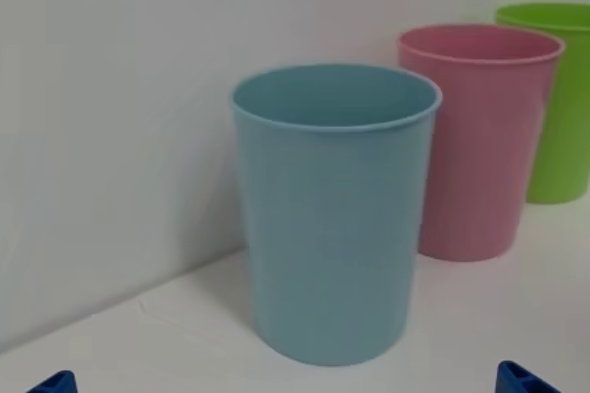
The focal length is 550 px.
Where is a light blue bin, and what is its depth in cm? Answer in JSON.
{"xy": [330, 223], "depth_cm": 40.5}
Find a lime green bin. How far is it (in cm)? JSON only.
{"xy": [569, 104], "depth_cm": 64.1}
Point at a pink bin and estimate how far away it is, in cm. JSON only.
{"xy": [472, 148], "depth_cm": 54.8}
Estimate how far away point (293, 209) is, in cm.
40.5
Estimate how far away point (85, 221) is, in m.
0.513
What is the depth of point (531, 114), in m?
0.543
